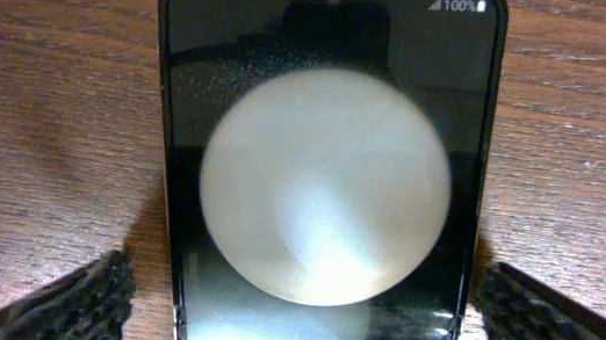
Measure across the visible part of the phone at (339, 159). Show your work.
True size ≈ 7.3 cm
Edge pixels: (166, 159), (485, 159)
Apparent size = 485 - 166 = 319 px
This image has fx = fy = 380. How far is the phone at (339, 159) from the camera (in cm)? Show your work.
Distance from the camera = focal length * true size / apparent size = 380 * 7.3 / 319 = 8.7 cm
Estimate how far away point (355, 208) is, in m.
0.086
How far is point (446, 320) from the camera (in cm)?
9.5
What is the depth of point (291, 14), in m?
0.079
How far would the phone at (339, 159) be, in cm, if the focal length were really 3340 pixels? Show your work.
Distance from the camera = focal length * true size / apparent size = 3340 * 7.3 / 319 = 76.4 cm
